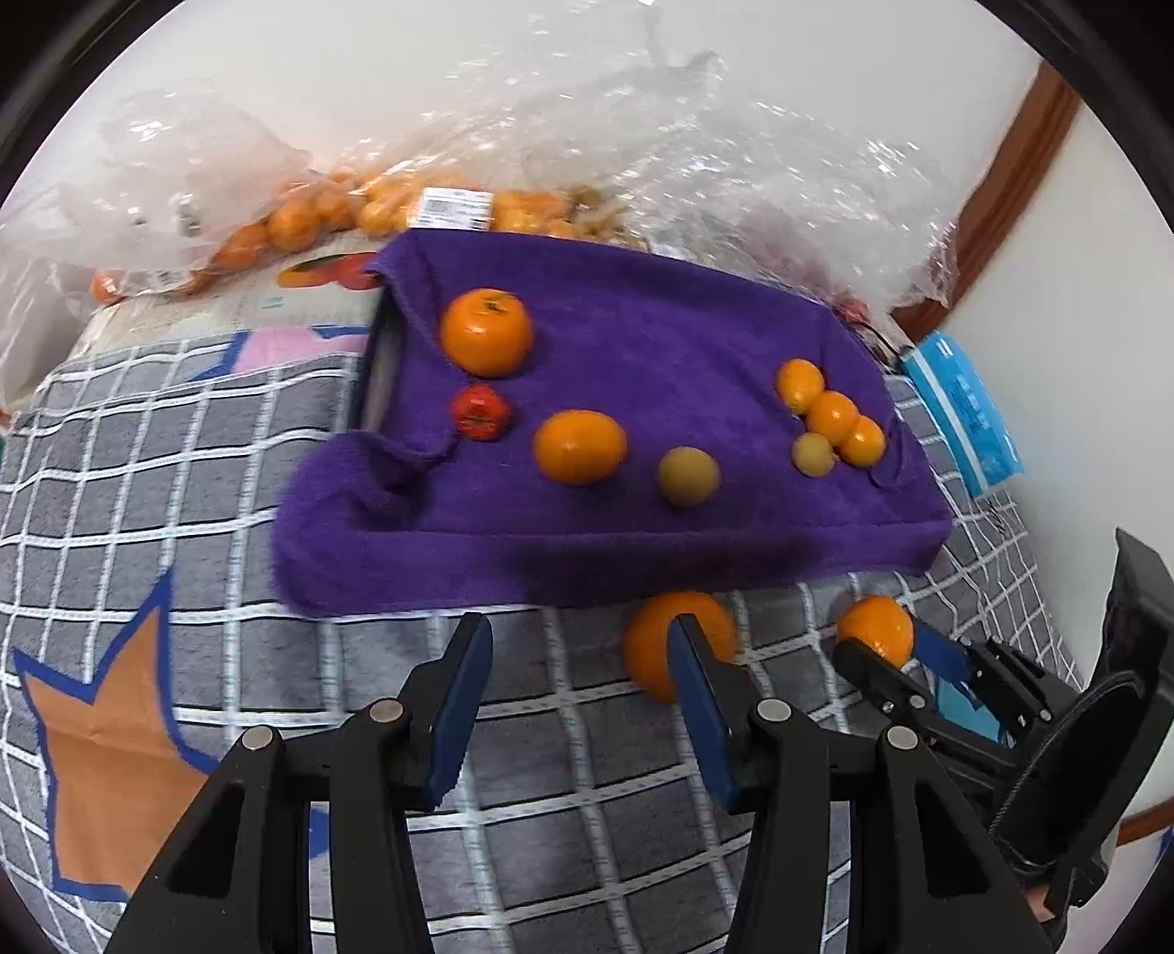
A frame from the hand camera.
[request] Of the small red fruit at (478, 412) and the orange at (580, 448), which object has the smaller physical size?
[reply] the small red fruit
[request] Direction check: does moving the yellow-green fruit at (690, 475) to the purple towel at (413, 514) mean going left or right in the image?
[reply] left
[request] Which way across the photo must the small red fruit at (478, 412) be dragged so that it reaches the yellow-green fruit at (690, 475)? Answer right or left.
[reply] right
